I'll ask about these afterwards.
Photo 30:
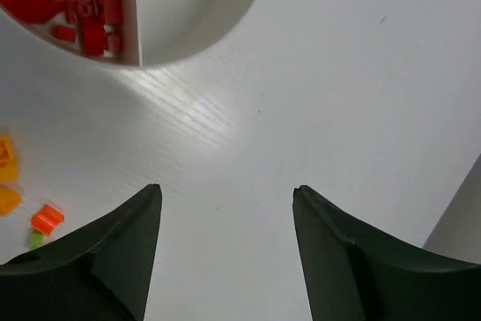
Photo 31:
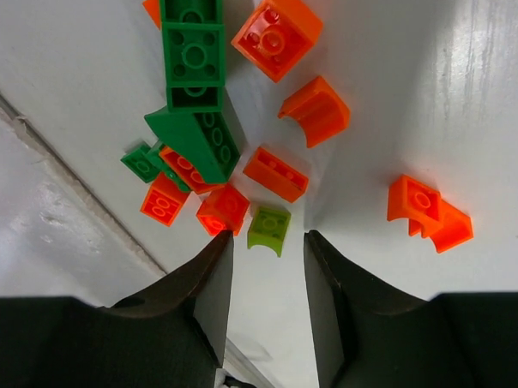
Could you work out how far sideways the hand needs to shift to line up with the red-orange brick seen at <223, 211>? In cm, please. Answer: 1.8 centimetres to the left
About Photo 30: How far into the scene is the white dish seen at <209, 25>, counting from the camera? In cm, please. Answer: roughly 20.5 centimetres
